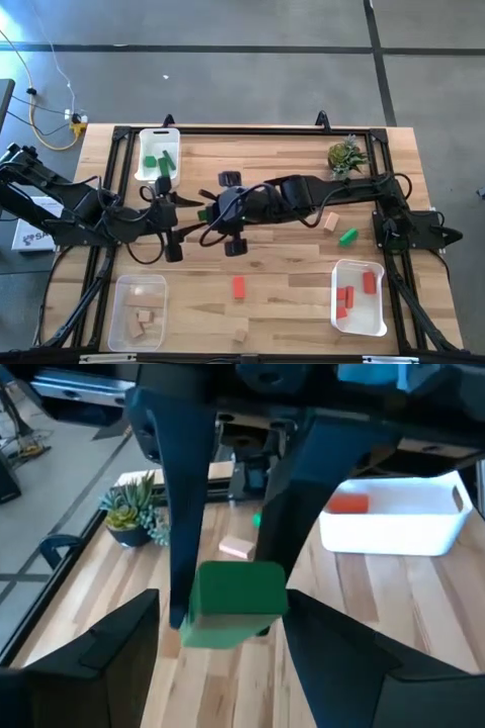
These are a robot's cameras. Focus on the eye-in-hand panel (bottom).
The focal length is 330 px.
For the tool tip to get to the green block @ [236, 602], move it 0.001 m to the right, 0.012 m up and 0.019 m back.
